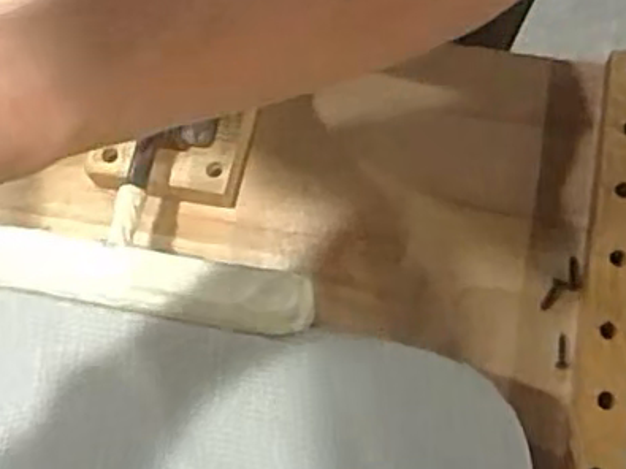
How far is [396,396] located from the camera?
0.43 meters

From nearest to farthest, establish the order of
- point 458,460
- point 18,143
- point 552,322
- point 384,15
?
point 18,143, point 384,15, point 458,460, point 552,322

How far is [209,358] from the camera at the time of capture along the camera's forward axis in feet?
1.45

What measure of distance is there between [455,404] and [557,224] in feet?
0.47

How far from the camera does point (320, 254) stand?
1.743ft

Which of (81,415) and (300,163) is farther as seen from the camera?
(300,163)

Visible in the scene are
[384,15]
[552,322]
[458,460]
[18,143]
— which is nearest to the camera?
[18,143]

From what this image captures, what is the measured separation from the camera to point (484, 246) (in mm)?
519

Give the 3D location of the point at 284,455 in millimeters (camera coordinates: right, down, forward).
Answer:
(-13, 103, 428)

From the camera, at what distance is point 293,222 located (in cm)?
53.8

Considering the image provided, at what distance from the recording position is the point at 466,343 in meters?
0.50

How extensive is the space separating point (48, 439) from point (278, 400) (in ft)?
0.36

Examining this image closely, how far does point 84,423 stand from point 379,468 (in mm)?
141

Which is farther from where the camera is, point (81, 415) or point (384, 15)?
point (81, 415)

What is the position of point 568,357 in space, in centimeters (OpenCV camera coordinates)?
(14.0, 6.7, 49.2)

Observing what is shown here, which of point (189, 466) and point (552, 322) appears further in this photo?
point (552, 322)

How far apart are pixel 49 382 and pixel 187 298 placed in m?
0.08

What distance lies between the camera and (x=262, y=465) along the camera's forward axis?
0.43 m

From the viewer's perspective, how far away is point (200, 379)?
1.441 ft

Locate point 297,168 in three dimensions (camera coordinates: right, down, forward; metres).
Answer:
(-0.009, -0.039, 0.543)

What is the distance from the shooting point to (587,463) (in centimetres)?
46.5

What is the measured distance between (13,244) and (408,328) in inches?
8.41

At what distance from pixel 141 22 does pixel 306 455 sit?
0.25 m
